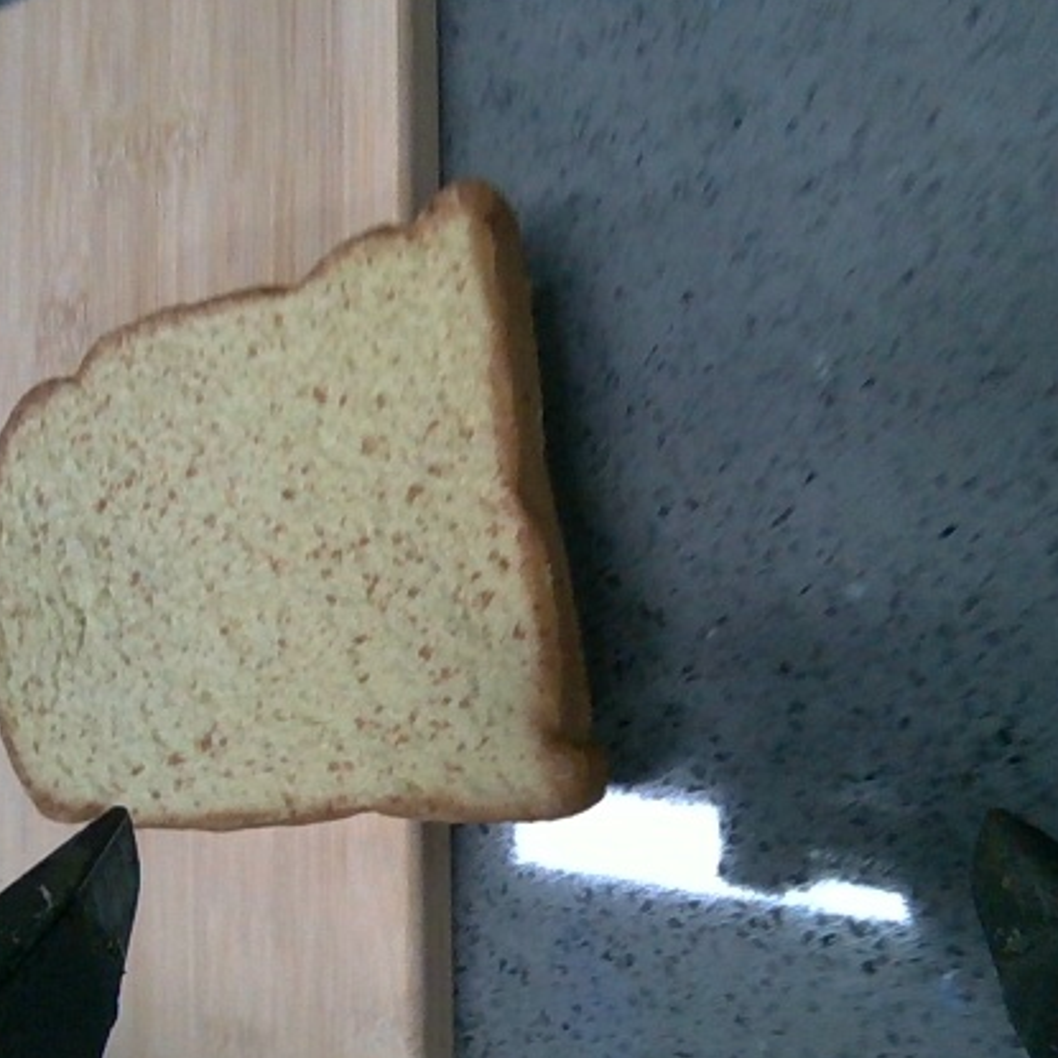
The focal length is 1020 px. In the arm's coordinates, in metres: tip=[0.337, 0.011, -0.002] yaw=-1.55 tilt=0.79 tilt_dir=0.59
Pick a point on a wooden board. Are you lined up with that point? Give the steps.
Wooden board: pixel (82, 159)
Where the gripper would land if lowered straight down: (744, 794)
Gap right in the image ≈ -0.156 m
Gap up in the image ≈ 0.153 m
Image right, in the arm's axes = (cos(yaw), sin(yaw)) = (cos(-1.55), sin(-1.55)) = (0.021, -1.000)
Image up, in the arm's axes = (-sin(yaw), cos(yaw)) = (1.000, 0.021)
Move = gap right × image right + gap up × image up = -0.156 × (0.021, -1.000) + 0.153 × (1.000, 0.021) = (0.150, 0.159) m
Target = tip + move = (0.337, 0.011) + (0.150, 0.159) = (0.487, 0.170) m
Length of the move = √(0.150² + 0.159²) = 0.219 m
Lined up (within 0.02 m)? 0.219 ≥ 0.02, so no
